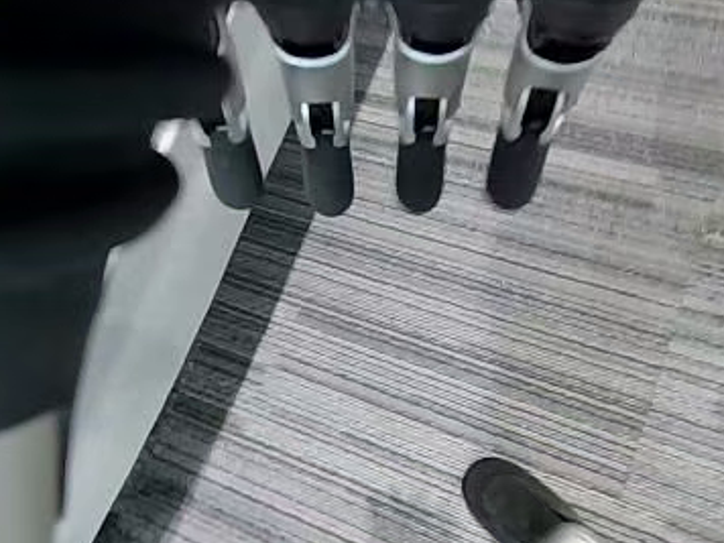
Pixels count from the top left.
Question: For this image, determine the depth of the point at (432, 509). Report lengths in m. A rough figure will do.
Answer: Roughly 0.55 m

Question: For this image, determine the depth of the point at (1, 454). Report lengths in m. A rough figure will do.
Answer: Roughly 0.09 m

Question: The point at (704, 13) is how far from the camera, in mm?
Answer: Roughly 641 mm

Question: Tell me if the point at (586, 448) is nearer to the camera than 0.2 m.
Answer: No

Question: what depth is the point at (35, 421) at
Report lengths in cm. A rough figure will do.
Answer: Roughly 9 cm

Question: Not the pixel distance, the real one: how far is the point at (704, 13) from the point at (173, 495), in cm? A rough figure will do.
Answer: Roughly 69 cm

